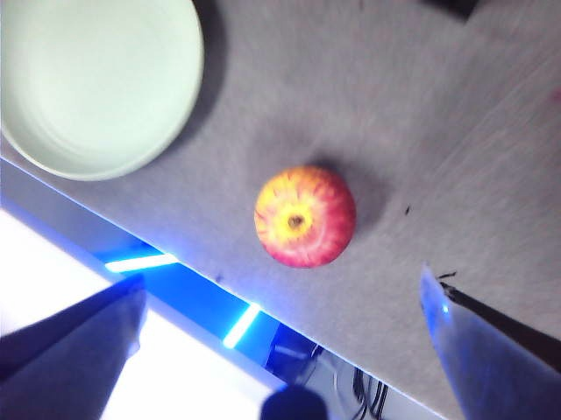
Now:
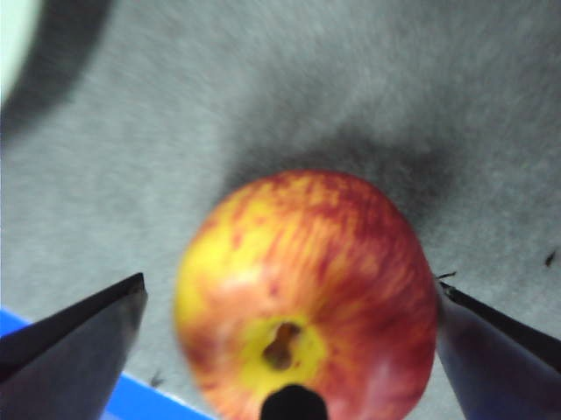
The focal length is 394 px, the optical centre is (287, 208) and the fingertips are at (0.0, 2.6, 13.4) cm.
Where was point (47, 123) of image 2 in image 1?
[183, 148]
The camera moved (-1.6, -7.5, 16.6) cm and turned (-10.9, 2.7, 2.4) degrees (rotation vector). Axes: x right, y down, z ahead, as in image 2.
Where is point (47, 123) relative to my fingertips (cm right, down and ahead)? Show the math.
Same point in image 1: (183, 148)
Lens distortion: small
Without the rotation = (183, 148) rotated by (10.9, -2.7, -2.4) degrees = (153, 72)
Shift in x = 153 − 47 = 106 px
Pixels from centre = 153 − 287 = -134 px
Depth = (focal length × move right − pixels from centre × move ahead) / shift = (394 × (-1.6) − (-134) × 16.6) / 106 = (-630.4 − (-2224.4)) / 106 = 1594 / 106 = 15.0 cm
Right of the camera = (x − centre x) × depth / focal length = (47 − 287) × 15.0 / 394 = -9.1 cm
Down from the camera = (y − centre y) × depth / focal length = (123 − 208) × 15.0 / 394 = -3.2 cm
From the fingertips = (right, down, depth) − fingertips = (-9.1, -3.2, 15.0) − (0.0, 2.6, 13.4) = (-9.1, -5.8, 1.6) cm
Between the fingers? no
